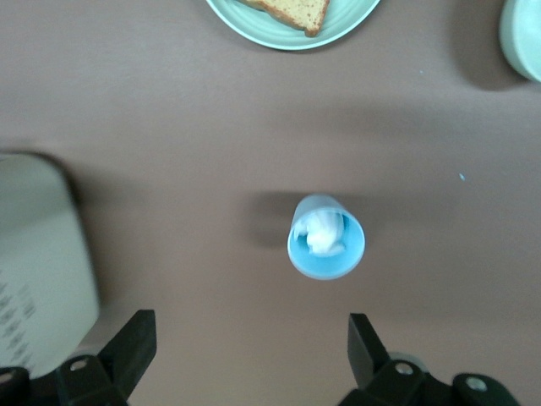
[INFO] the plate at (254, 24) along-axis offset from fingertips: 18.5cm
[INFO] the blue cup along-axis offset from fingertips: 18.8cm
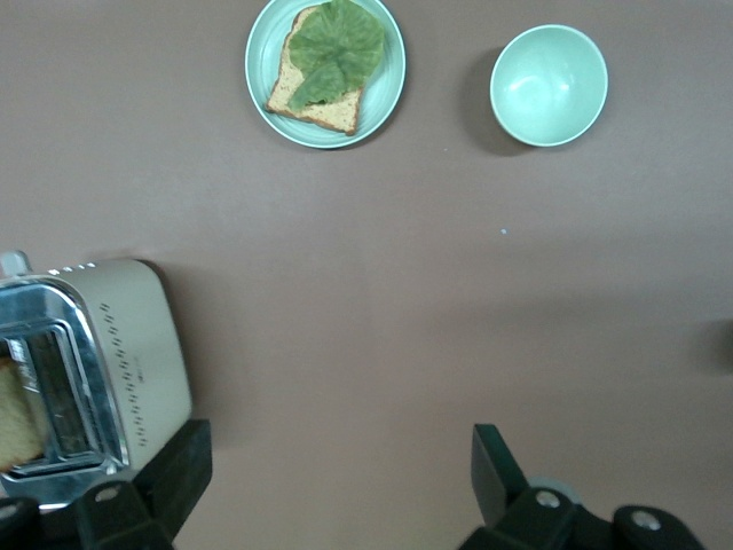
[INFO] the toaster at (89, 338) along-axis offset from fingertips: 28.5cm
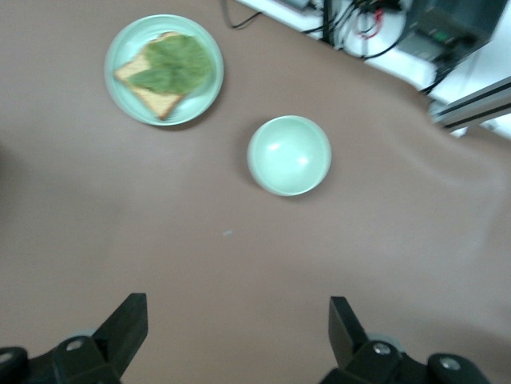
[INFO] the pale green bowl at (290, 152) along-axis offset from fingertips: 41.2cm
